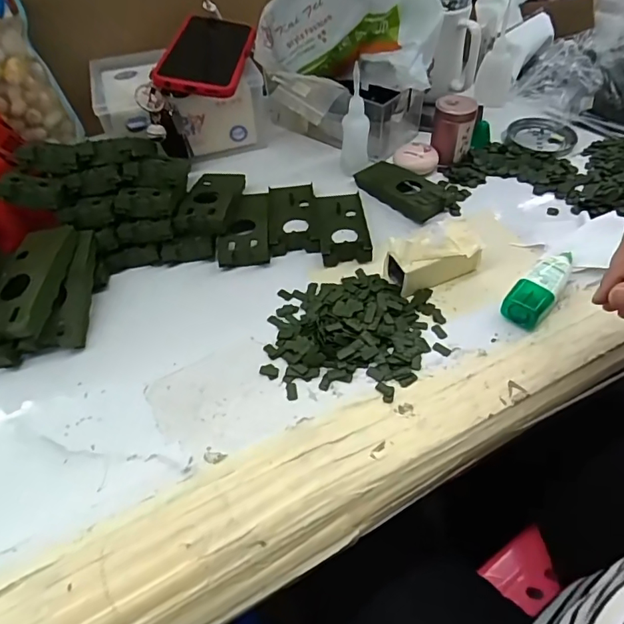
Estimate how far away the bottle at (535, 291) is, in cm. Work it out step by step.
Edge pixels: (569, 252), (511, 322)
Physical size: about 7.7 cm
Apparent size = sqrt((569 - 511)^2 + (322 - 252)^2) = 91 px
Focal length: about 490 px
Distance from the camera = focal length * physical size / apparent size = 490 * 7.7 / 91 = 41.5 cm
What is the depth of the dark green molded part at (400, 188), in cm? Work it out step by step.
Edge pixels: (363, 169), (441, 213)
Physical size: about 9.4 cm
Apparent size = sqrt((441 - 363)^2 + (213 - 169)^2) = 90 px
Distance from the camera = focal length * physical size / apparent size = 490 * 9.4 / 90 = 51.2 cm
